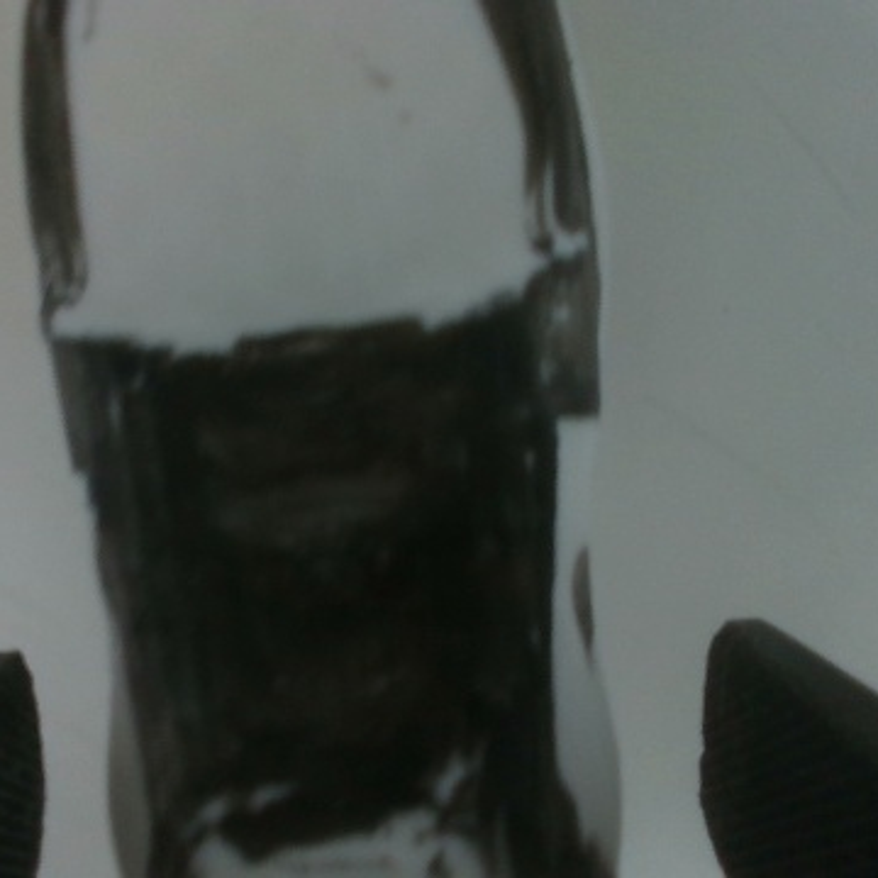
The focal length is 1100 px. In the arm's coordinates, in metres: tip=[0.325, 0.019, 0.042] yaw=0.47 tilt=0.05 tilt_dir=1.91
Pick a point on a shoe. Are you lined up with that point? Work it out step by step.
Shoe: pixel (323, 537)
Where the gripper would land: (384, 642)
Offset right in the image ≈ -0.006 m
Offset up in the image ≈ 0.033 m
Image right, in the arm's axes = (cos(yaw), sin(yaw)) = (cos(0.47), sin(0.47)) = (0.892, 0.453)
Image up, in the arm's axes = (-sin(yaw), cos(yaw)) = (-0.453, 0.892)
Move = offset right * image right + offset up * image up = -0.006 * (0.892, 0.453) + 0.033 * (-0.453, 0.892) = (-0.020, 0.027) m
Target = tip + move = (0.325, 0.019) + (-0.020, 0.027) = (0.305, 0.046) m
Length of the move = sqrt((-0.020)^2 + 0.027^2) = 0.034 m
Lined up (within 0.02 m)? 0.034 >= 0.02, so no
